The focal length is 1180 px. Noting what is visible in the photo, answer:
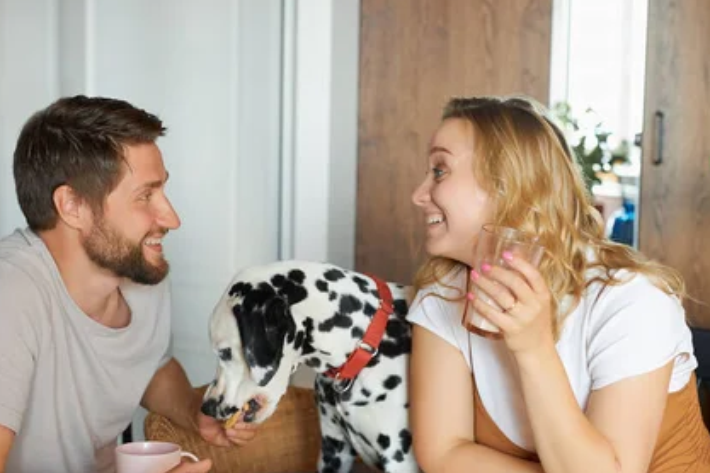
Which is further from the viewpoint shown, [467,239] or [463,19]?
[463,19]

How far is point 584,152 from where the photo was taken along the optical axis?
161 inches

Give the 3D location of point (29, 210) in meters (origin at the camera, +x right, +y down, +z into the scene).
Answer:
(-0.55, -0.05, 2.00)

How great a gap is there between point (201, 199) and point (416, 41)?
0.92 m

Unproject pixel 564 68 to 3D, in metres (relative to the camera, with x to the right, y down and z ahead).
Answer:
(0.70, -0.56, 3.99)

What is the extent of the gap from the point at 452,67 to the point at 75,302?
7.18 ft

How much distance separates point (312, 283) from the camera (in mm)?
1983

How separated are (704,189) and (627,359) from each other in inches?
97.1

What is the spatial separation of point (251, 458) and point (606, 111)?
228cm

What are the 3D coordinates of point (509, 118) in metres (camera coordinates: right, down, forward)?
(0.24, -0.19, 1.87)

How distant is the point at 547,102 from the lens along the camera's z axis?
3.98 m

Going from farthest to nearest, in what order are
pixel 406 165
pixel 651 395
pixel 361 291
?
pixel 406 165
pixel 361 291
pixel 651 395

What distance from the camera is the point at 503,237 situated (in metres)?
1.47

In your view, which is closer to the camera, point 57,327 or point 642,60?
point 57,327

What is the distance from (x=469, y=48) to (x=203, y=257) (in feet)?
3.79

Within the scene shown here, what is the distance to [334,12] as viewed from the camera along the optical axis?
3.82 meters

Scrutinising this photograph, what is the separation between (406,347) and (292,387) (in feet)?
1.10

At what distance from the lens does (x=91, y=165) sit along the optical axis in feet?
6.48

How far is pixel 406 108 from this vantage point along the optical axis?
3.89 meters

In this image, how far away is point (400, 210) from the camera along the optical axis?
3.90 meters

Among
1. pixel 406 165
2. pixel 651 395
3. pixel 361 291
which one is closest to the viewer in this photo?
pixel 651 395

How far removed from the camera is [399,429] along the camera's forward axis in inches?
78.0

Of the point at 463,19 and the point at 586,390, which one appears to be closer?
the point at 586,390
